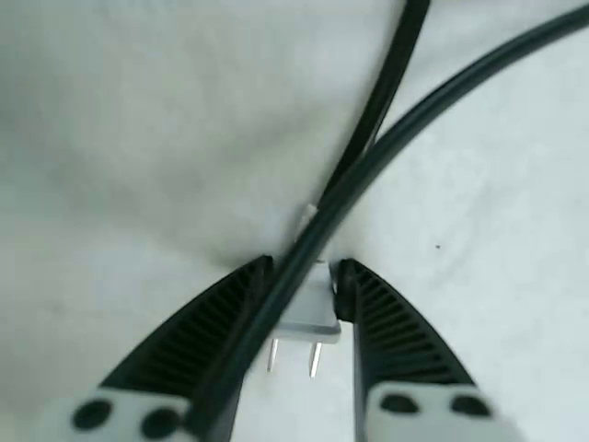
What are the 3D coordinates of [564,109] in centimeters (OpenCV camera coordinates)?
(6.9, -2.7, 10.5)

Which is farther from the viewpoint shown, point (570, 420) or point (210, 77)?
point (570, 420)

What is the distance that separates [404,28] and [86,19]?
2.94 inches

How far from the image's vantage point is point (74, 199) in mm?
123

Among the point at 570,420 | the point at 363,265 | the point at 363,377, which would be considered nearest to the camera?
the point at 363,377

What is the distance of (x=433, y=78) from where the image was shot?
0.104m

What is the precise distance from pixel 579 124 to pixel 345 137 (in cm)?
5.9

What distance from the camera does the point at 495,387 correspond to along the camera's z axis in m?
0.153

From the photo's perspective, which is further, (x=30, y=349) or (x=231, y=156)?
(x=30, y=349)

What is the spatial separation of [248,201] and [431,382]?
0.218 feet

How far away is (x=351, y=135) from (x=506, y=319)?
8.3cm

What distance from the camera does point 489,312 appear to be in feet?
0.453

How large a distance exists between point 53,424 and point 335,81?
9.1 centimetres

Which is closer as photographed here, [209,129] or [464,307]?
[209,129]

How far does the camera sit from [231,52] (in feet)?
0.333

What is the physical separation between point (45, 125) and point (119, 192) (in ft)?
0.083

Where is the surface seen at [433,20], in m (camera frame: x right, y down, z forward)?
(0.034, -0.045, 0.098)

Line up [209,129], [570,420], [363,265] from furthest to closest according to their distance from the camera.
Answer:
[570,420] > [363,265] > [209,129]

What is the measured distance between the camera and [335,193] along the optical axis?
0.111 meters

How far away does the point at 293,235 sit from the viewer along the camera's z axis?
127mm

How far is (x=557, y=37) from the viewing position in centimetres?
9.3

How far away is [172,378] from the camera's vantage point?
86 mm

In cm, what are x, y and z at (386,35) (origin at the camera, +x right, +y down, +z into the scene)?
(2.3, -4.2, 9.8)
